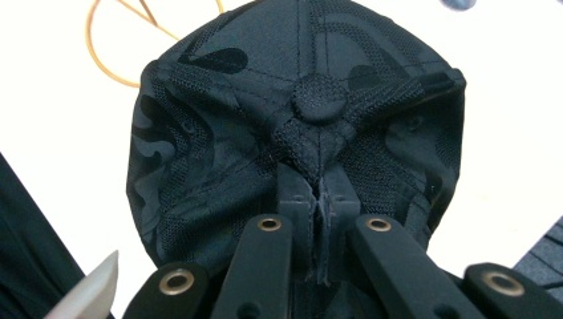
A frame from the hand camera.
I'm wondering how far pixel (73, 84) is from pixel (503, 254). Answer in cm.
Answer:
50.7 centimeters
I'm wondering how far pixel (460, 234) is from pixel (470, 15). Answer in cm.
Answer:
26.5 centimeters
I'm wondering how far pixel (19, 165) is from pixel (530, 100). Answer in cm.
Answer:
57.6 centimeters
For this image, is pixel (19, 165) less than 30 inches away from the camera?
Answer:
yes
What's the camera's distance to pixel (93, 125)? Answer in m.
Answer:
0.319 meters
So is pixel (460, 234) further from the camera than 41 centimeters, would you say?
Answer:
no
